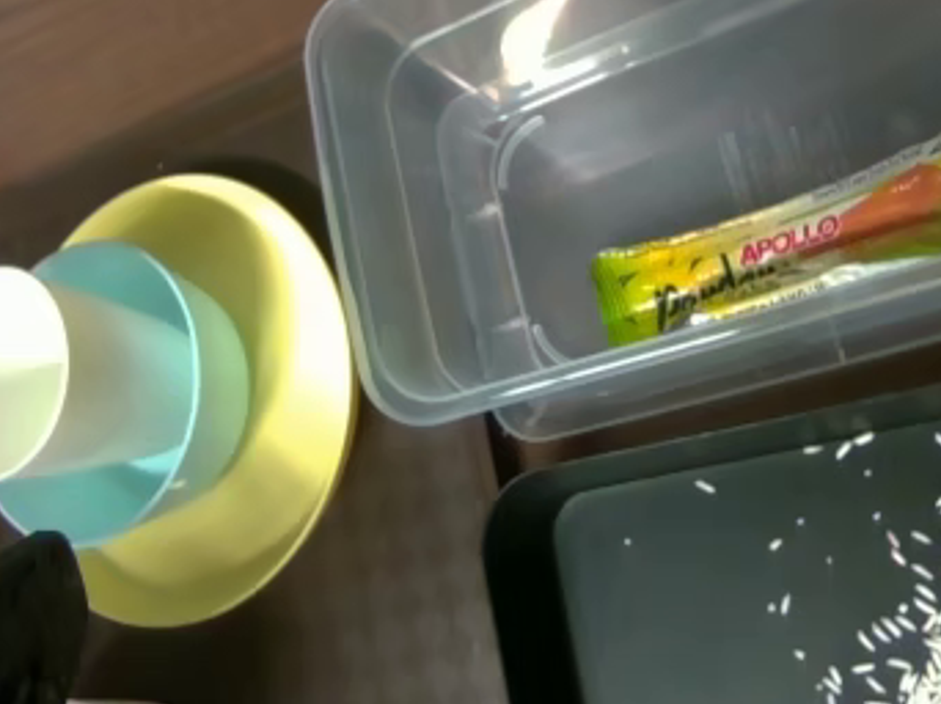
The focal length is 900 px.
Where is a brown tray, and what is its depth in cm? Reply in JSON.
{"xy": [339, 680], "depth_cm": 33.5}
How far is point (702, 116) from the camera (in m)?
0.319
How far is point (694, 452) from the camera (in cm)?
29.9
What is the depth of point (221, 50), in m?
0.415
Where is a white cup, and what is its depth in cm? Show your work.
Position in the image: (53, 372)
Edges: (37, 277), (66, 468)
Size in the image = sqrt((66 - 37)^2 + (468 - 277)^2) = 193 px
Real size ≈ 6.7 cm
Distance from the camera = focal length * real size / size in the image = 900 * 6.7 / 193 = 31.2 cm
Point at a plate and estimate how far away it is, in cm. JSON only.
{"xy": [193, 562], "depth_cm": 36.3}
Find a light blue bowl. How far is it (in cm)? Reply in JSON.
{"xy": [94, 501], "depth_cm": 35.5}
